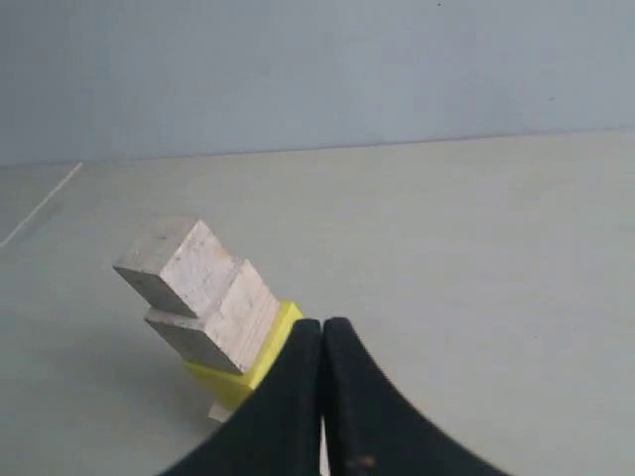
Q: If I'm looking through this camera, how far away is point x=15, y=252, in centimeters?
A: Point x=15, y=252 sits about 81.6 cm away.
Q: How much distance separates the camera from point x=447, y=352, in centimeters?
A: It's 40.9 cm away.
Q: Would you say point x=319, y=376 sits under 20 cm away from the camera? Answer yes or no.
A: yes
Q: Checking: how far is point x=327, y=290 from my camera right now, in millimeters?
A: Close to 506 mm.
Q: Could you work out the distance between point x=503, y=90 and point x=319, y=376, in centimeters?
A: The distance is about 51.0 cm.
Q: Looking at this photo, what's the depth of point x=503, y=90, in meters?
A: The camera is 0.532 m from point x=503, y=90.
